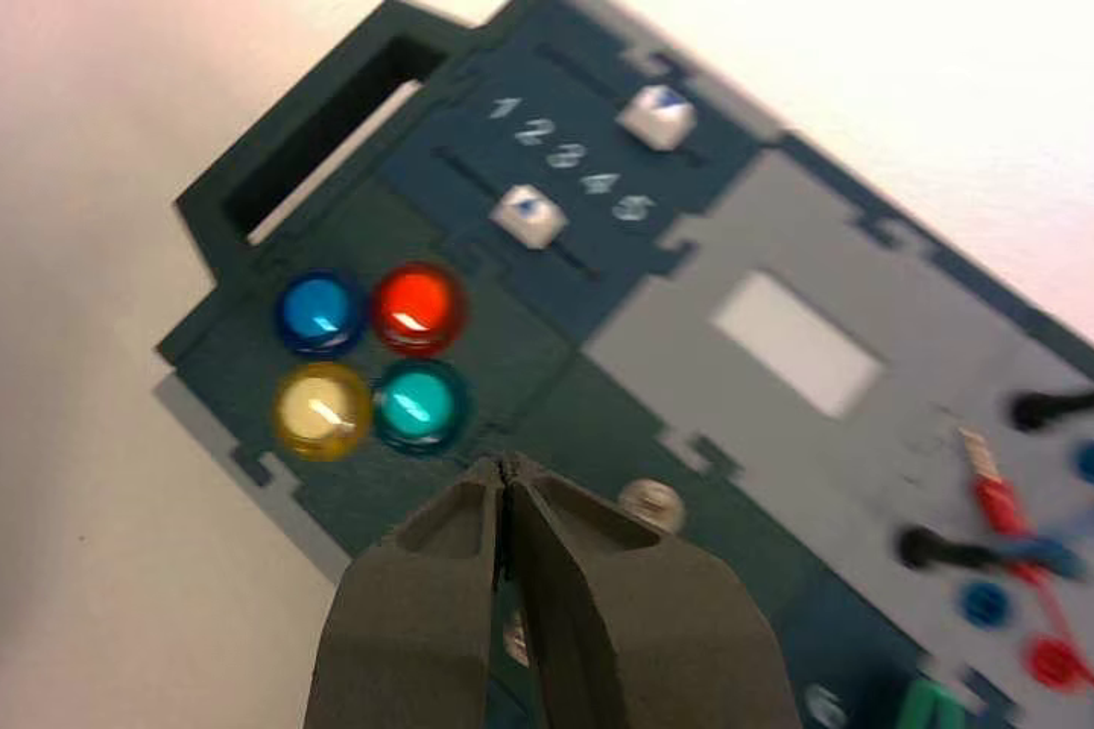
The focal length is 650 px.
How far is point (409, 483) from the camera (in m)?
0.210
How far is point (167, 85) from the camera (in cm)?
34.6
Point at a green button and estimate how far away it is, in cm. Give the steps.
Pixel: (423, 404)
Edge pixels: (373, 407), (470, 407)
Size in pixels = 470 − 373 = 97 px
Real size ≈ 3.2 cm
Depth = focal length × real size ÷ size in pixels = 650 × 3.2 ÷ 97 = 21.4 cm
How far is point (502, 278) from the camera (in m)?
0.221
